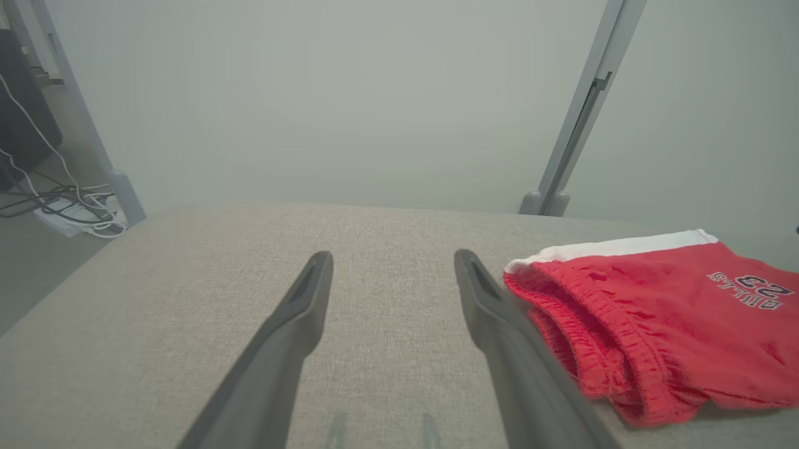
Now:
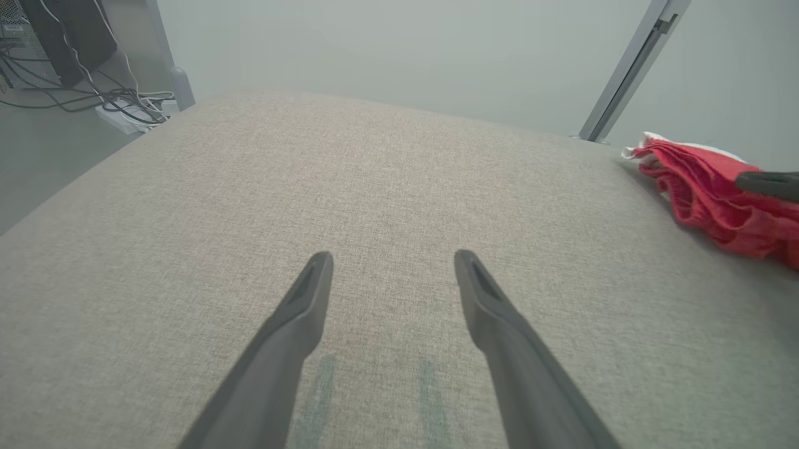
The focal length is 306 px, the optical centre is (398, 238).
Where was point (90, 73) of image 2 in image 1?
[27, 175]
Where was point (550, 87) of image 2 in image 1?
[502, 152]
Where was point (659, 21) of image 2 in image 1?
[596, 79]
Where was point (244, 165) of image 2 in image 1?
[156, 353]
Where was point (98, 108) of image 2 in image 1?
[37, 211]
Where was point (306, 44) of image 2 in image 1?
[251, 136]
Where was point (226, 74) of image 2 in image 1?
[169, 172]
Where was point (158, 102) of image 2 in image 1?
[103, 198]
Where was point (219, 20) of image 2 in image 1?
[156, 121]
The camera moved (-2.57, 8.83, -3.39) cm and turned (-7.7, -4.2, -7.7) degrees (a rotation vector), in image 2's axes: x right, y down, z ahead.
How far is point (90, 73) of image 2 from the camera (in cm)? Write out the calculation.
Same point in image 1: (27, 175)
Lens distortion: too large to triangulate
Depth by eye ≈ 101.1 cm
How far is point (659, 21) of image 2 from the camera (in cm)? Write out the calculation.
Same point in image 1: (596, 79)
Lens distortion: too large to triangulate
Depth by eye ≈ 54.9 cm
